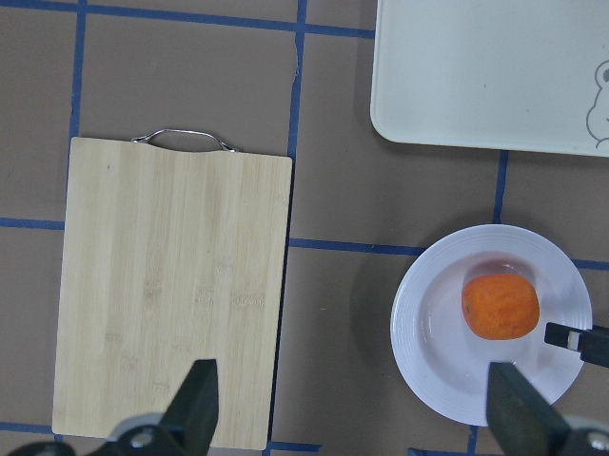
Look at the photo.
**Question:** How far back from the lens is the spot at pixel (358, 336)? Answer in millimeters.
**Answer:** approximately 518 mm

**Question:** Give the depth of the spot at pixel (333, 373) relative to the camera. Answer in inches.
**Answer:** approximately 20.5 in

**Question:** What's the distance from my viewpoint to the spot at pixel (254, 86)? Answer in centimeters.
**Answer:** approximately 49.8 cm

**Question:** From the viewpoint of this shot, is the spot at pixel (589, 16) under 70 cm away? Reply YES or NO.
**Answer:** YES

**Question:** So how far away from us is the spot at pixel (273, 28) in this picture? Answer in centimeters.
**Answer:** approximately 49.5 cm

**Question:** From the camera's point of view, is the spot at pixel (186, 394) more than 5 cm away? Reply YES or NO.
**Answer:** YES

